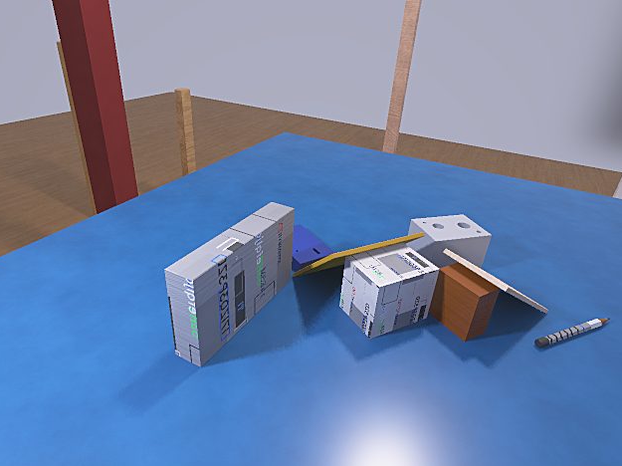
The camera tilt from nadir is 61°.
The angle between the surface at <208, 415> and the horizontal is 0°.
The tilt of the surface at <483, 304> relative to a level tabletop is 90°.
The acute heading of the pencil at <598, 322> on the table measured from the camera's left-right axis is 24°.
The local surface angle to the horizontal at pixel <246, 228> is 0°.
